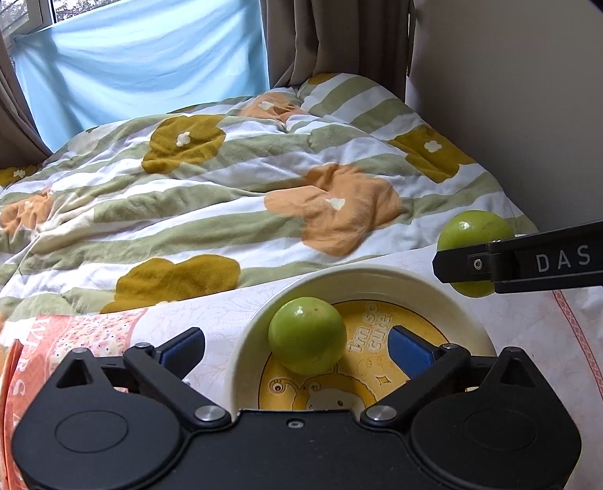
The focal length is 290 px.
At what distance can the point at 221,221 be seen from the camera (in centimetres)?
55.3

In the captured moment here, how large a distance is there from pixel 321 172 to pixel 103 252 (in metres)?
0.536

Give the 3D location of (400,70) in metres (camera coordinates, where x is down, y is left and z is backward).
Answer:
(-0.782, -0.439, -1.071)

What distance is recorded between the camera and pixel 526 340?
212 millimetres

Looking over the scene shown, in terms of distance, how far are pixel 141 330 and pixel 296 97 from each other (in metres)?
1.003

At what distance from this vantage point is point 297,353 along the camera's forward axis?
0.180 m

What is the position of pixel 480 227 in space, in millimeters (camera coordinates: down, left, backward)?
(-11, -100, -141)

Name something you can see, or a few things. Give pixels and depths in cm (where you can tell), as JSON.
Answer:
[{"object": "cream bowl", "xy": [378, 278], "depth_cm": 23.2}, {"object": "pink-orange printed cloth", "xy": [47, 344]}, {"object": "flowered green-striped quilt", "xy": [223, 188], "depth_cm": 63.8}]

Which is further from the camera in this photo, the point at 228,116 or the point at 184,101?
the point at 184,101

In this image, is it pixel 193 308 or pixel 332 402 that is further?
pixel 193 308

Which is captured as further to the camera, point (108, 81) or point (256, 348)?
point (108, 81)

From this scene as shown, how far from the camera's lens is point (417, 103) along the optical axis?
44.05 inches

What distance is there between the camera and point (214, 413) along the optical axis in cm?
5.9

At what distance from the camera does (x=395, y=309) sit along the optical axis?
23.3 centimetres

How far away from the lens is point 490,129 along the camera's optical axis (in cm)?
78.6

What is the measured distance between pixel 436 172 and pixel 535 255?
2.223ft

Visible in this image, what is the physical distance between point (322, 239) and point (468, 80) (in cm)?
85.2

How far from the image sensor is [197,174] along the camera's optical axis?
0.667m
